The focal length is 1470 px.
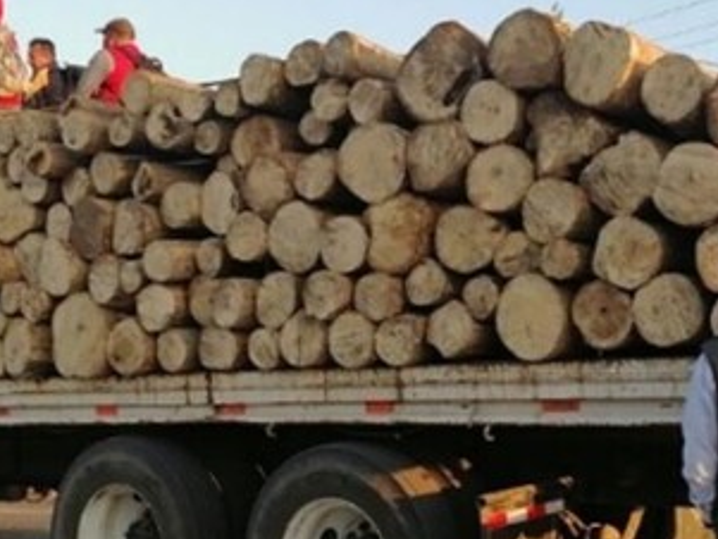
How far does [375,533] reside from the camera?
619cm

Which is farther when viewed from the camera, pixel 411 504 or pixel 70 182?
pixel 70 182

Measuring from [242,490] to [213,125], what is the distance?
5.66ft

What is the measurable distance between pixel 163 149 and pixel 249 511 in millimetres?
1779

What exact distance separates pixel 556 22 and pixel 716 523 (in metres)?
2.29

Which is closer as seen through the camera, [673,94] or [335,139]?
[673,94]

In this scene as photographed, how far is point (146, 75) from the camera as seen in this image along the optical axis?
7.14 meters

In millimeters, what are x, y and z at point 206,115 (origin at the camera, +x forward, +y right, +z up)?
(6884, -711, 718)

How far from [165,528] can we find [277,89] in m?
2.08

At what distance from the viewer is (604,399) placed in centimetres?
543

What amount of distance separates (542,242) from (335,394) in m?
1.21

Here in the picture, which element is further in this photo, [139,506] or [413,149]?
[139,506]

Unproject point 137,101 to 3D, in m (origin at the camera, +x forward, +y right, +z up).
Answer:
(7.14, -1.07, 0.81)

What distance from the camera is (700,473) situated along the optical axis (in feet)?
13.5

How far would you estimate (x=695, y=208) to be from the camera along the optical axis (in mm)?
5207

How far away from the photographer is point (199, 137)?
689 cm

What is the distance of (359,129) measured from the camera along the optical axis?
6.23 metres

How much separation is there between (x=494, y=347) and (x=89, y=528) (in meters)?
2.46

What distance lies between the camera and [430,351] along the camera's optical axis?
6016mm

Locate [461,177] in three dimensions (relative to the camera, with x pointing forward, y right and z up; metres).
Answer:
(5.92, 0.41, 0.37)

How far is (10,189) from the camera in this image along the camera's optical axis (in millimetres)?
7613
